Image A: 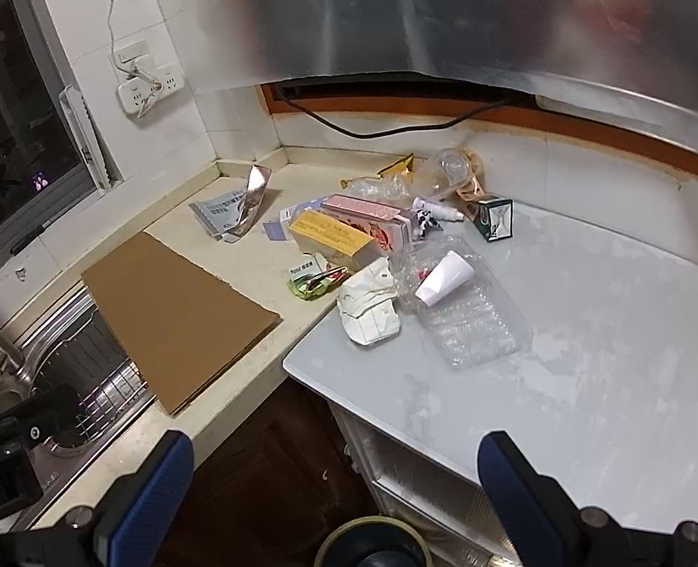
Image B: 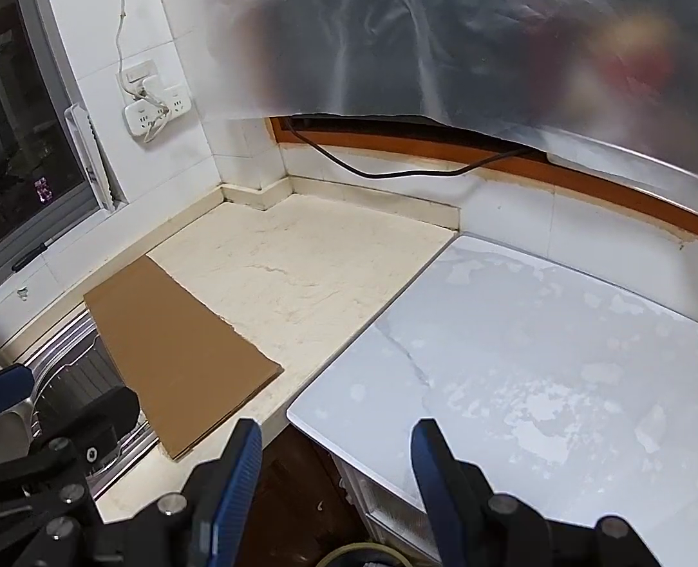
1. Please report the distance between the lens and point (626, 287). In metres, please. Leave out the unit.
0.432
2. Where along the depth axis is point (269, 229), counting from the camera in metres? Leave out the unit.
0.703
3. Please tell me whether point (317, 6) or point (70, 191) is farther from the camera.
point (70, 191)
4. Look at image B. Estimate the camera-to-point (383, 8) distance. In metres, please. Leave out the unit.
0.392
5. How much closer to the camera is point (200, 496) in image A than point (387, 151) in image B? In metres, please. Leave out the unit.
0.211
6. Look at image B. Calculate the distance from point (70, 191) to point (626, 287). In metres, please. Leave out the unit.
1.006
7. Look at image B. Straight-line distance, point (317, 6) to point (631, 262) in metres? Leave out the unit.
0.516
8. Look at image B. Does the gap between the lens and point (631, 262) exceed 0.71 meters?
no
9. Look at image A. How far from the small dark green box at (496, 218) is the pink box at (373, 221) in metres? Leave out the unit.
0.146
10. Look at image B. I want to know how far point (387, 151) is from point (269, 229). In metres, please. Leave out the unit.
0.254
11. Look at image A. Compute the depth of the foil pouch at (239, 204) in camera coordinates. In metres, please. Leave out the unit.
0.660
